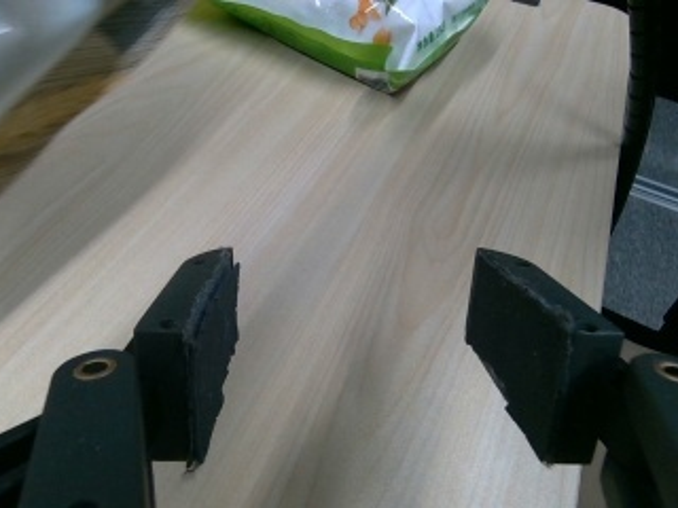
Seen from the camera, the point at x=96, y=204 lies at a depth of 8 inches.
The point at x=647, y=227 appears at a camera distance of 44 inches.
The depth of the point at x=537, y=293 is 3 inches.
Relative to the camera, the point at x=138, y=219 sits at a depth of 8 inches.
